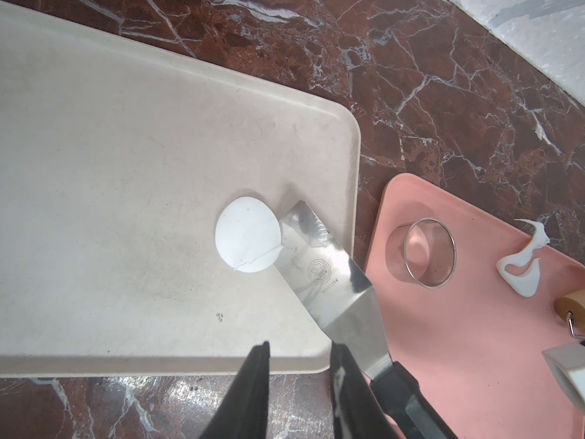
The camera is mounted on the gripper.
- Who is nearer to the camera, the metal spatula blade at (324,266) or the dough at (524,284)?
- the metal spatula blade
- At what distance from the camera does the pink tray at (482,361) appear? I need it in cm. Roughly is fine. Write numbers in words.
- thirty-one centimetres
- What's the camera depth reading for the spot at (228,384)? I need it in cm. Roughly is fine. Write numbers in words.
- twenty-three centimetres
